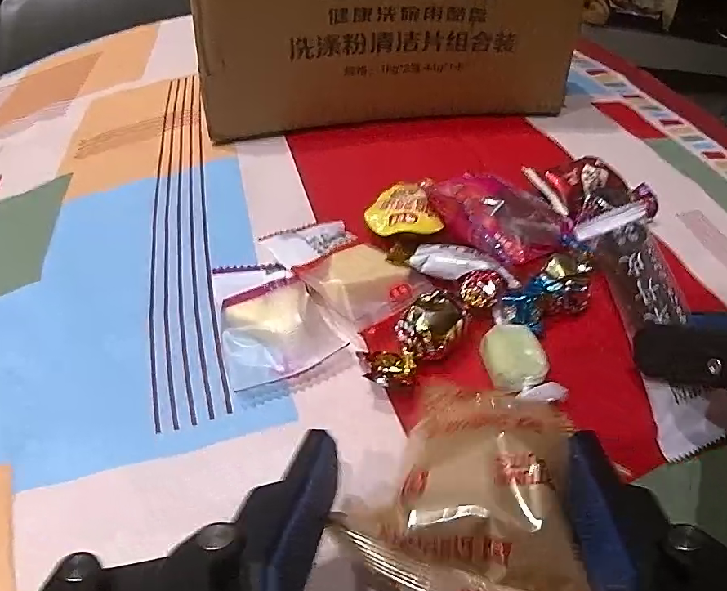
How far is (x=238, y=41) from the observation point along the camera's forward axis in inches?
9.59

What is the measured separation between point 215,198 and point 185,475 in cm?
15.0

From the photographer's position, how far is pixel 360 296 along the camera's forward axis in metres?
0.178

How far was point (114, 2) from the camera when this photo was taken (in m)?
0.572

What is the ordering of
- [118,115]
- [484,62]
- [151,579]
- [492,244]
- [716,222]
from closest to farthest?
[151,579] < [492,244] < [716,222] < [484,62] < [118,115]

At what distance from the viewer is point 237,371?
0.171 metres

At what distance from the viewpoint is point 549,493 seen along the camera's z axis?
93 millimetres

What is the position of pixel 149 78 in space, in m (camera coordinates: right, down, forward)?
(-0.200, -0.194, 0.398)

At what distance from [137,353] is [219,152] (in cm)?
14.9

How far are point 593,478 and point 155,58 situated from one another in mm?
523

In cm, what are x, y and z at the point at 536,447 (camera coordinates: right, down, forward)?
(3.7, 3.4, 10.3)

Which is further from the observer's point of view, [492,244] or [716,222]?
[716,222]

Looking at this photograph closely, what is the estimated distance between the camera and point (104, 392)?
16.8 centimetres

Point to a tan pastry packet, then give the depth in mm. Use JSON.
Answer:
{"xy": [489, 511], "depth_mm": 93}

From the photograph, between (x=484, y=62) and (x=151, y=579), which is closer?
(x=151, y=579)

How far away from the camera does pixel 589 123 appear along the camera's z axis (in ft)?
1.029

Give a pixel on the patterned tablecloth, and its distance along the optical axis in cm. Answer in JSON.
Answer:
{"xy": [48, 282], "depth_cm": 21.2}

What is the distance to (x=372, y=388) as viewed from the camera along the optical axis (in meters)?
0.166

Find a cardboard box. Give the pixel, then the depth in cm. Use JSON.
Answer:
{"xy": [387, 4], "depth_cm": 24.3}

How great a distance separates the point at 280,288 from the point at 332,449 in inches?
3.22
